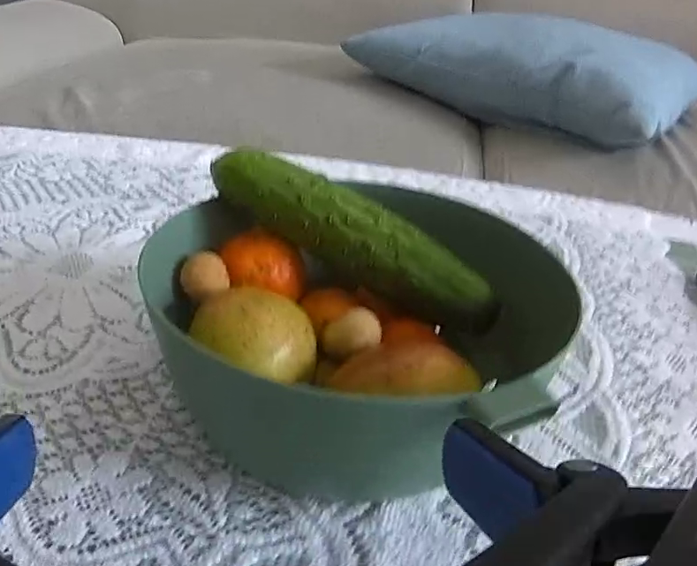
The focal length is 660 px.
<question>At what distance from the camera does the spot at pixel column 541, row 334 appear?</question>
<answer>30.0 centimetres</answer>
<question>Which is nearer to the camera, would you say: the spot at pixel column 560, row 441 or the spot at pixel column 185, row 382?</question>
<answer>the spot at pixel column 185, row 382</answer>
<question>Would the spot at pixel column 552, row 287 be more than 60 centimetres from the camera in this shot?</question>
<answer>no</answer>
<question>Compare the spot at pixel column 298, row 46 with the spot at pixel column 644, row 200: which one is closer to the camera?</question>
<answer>the spot at pixel column 644, row 200</answer>
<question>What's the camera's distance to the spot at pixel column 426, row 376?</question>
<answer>26.1 centimetres</answer>
